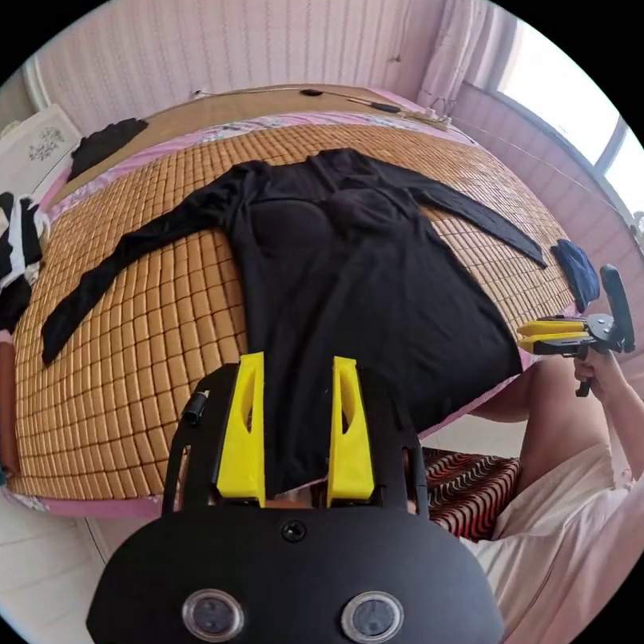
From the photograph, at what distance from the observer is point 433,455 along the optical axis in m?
0.419

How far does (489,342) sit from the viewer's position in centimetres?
29.1

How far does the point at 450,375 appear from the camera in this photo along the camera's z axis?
0.866ft

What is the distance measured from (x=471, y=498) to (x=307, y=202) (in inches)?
20.73

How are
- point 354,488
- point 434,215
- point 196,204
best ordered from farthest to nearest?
1. point 434,215
2. point 196,204
3. point 354,488

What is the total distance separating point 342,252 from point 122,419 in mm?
367

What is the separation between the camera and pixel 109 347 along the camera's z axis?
0.223 m

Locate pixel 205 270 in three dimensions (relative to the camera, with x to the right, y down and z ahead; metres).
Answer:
(-0.160, -0.077, 0.288)

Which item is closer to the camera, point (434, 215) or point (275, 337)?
point (275, 337)

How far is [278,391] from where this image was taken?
0.755 feet

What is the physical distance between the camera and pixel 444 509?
0.748 ft

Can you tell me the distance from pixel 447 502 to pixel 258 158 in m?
0.766

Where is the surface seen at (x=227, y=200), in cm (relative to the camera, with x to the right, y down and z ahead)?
(-15.6, -21.5, 34.1)

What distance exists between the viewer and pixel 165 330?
244 millimetres

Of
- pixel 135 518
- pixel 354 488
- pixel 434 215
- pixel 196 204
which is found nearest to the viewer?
pixel 354 488

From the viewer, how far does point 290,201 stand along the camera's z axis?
1.136 feet

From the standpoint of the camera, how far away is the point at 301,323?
10.51 inches

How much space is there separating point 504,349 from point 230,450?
0.396 metres

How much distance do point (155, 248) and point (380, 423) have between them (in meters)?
0.406

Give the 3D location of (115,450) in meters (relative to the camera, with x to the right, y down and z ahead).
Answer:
(-0.253, 0.148, 0.170)

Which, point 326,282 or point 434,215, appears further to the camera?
point 434,215

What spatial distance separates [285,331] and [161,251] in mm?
256

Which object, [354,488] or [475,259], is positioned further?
[475,259]
